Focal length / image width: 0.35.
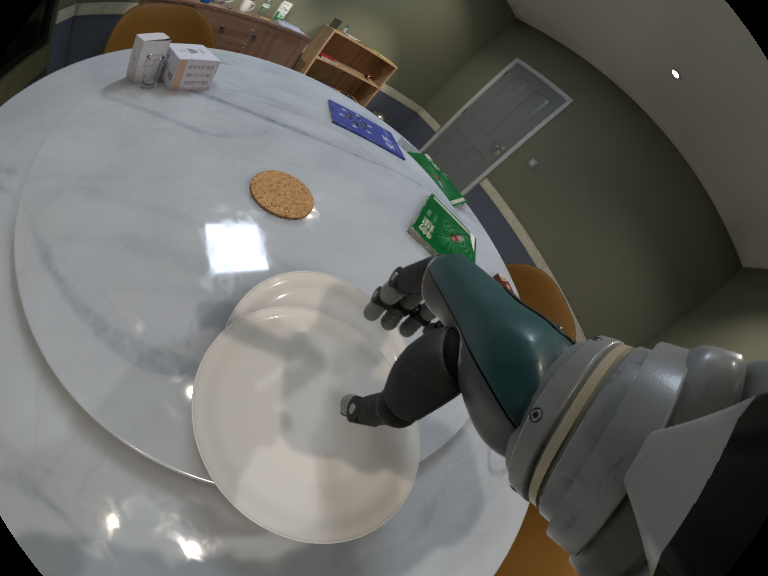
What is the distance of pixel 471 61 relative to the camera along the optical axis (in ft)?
7.932

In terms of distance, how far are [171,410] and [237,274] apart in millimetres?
148

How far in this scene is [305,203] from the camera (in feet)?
1.186

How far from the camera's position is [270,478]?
0.136m

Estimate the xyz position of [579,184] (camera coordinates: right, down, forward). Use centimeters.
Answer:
(185.7, -98.3, 195.4)

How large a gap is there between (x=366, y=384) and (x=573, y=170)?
2.800 metres

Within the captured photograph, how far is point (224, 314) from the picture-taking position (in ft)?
0.716

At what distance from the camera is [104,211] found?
0.163m

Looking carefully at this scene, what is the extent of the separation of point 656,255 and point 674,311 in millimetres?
548

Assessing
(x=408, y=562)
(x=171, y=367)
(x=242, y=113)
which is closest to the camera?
(x=171, y=367)

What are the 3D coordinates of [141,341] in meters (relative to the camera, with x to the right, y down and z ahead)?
(-0.198, 0.044, 0.153)

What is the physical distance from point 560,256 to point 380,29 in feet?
9.400

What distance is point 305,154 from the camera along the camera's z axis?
44.2 centimetres

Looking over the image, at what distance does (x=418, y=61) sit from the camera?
230.0cm

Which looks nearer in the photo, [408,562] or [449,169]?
[408,562]

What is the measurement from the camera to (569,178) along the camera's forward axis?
6.601 ft

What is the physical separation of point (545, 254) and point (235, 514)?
278.9 centimetres

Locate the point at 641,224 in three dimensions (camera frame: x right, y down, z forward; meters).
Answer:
(2.317, -0.571, 1.582)

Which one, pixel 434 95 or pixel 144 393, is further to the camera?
pixel 434 95

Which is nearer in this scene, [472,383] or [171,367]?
[472,383]

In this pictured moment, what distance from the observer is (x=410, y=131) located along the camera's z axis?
3189 millimetres

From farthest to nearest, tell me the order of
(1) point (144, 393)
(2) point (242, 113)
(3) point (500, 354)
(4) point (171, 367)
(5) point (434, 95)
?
(5) point (434, 95)
(2) point (242, 113)
(4) point (171, 367)
(1) point (144, 393)
(3) point (500, 354)

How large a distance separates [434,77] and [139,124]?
11.450ft
